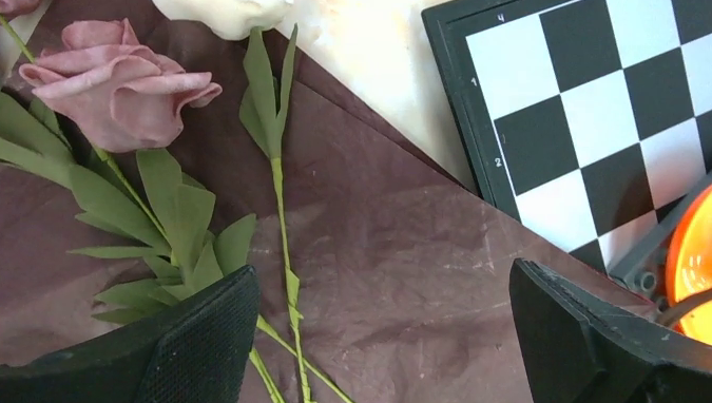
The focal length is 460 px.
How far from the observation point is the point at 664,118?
209 millimetres

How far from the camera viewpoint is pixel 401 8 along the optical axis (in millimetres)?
198

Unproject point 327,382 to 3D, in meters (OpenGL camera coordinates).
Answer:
(-0.012, -0.080, -0.200)

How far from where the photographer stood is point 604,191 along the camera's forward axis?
20.6 centimetres

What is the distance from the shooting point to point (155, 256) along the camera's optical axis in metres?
0.171

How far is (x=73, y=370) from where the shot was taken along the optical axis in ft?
0.216

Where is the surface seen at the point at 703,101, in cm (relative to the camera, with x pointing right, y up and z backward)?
(17.2, 5.0, -21.3)

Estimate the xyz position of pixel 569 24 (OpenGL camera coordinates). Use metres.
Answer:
(0.093, 0.077, -0.194)

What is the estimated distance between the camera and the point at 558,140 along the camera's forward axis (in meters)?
0.198

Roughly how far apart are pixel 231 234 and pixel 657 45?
0.210 meters

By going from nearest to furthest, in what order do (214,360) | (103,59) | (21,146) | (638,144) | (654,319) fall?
(214,360) → (103,59) → (21,146) → (654,319) → (638,144)

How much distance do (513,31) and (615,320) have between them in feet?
0.454

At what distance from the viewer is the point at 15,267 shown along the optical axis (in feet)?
0.556

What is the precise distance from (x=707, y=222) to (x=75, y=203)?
0.257 m

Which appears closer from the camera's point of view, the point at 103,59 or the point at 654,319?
the point at 103,59

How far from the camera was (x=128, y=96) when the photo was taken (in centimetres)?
13.3

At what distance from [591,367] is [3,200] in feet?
0.630

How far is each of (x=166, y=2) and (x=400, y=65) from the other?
93 millimetres

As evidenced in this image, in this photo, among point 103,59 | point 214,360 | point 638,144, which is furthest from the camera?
point 638,144

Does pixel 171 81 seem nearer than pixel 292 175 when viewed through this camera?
Yes

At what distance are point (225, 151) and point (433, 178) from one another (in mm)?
83

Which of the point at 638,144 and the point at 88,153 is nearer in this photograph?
the point at 88,153

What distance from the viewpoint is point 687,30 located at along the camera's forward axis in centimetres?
20.7
